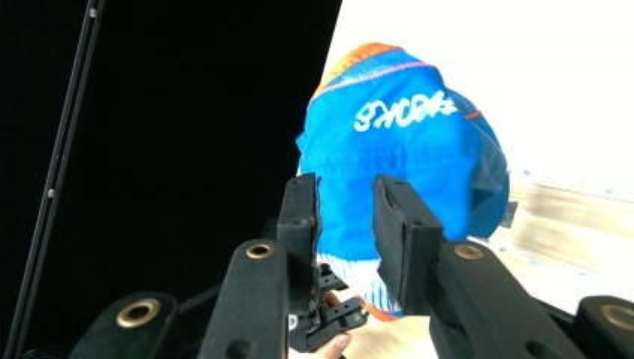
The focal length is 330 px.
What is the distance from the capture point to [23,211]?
910 millimetres

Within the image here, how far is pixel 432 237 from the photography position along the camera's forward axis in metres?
0.072

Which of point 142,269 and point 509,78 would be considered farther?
point 142,269

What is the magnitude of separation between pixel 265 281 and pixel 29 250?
121.0 cm

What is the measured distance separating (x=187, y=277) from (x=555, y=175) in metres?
1.220

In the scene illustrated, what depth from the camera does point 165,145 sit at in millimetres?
1083

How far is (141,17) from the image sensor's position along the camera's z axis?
3.220 feet

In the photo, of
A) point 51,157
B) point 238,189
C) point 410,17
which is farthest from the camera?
point 238,189

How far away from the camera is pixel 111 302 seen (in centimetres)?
109.3

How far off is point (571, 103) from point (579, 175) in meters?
0.065

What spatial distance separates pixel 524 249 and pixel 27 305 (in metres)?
1.265

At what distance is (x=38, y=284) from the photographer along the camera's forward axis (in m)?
0.959

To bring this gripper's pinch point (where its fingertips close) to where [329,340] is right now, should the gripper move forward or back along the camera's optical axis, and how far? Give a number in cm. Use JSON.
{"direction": "forward", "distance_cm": 17.7}

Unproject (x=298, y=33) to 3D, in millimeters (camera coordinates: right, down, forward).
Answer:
(-70, -558, 1244)

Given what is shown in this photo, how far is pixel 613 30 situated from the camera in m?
0.271

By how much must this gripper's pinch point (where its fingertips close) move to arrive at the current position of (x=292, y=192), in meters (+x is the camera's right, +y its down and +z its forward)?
(-0.016, -0.003, -0.021)

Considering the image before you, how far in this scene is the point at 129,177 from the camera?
1.044 m

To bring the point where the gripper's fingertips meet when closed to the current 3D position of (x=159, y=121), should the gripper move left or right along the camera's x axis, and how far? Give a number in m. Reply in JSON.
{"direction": "left", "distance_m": 0.523}

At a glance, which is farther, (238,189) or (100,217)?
(238,189)

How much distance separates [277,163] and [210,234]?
0.373m

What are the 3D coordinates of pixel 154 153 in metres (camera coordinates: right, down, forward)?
(-0.535, -0.085, 1.072)

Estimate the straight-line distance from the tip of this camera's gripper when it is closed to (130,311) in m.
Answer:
0.072

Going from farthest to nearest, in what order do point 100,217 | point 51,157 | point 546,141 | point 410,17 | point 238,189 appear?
point 238,189 > point 100,217 > point 51,157 > point 410,17 > point 546,141

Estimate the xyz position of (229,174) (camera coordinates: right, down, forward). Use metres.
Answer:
(-0.325, -0.018, 1.218)

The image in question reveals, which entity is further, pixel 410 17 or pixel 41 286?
pixel 41 286

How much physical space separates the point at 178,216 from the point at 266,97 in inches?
21.21

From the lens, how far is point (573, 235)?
26.9 cm
